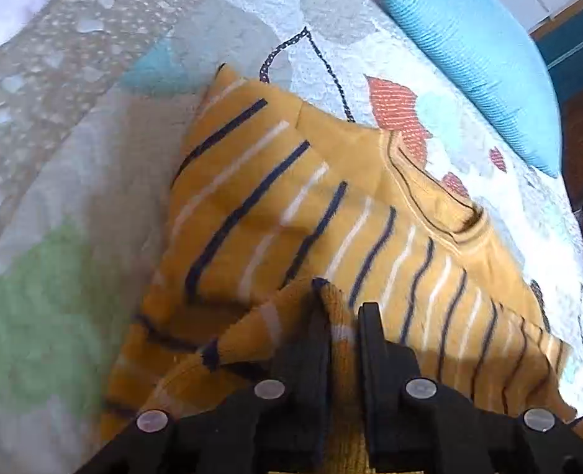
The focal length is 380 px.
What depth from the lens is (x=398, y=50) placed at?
41.1 centimetres

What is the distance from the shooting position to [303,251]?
18.7 cm

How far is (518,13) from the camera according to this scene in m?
1.522

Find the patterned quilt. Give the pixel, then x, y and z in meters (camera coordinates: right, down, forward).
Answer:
(39, 169), at (-0.130, -0.031, 0.161)

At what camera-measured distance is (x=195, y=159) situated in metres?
0.197

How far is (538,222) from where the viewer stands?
47.8 centimetres

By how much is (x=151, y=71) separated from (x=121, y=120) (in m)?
0.045

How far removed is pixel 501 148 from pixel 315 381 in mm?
546

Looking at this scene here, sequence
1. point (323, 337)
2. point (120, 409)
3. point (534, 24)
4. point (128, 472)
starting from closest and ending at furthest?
point (128, 472), point (323, 337), point (120, 409), point (534, 24)

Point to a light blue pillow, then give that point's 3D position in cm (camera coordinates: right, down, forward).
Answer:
(473, 58), at (24.3, -24.5, 43.7)

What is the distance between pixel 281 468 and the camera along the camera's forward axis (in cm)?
7.1

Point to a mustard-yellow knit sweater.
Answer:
[323,227]

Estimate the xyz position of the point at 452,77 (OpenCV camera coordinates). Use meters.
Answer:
(0.227, -0.230, 0.480)

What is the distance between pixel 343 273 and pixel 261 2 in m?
0.274

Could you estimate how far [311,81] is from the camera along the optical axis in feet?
1.039

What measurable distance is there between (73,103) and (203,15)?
0.460ft

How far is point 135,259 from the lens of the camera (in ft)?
0.588

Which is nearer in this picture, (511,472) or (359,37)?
(511,472)

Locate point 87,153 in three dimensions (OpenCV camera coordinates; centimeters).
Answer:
(-11.0, -4.2, 18.0)

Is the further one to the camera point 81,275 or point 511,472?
point 81,275
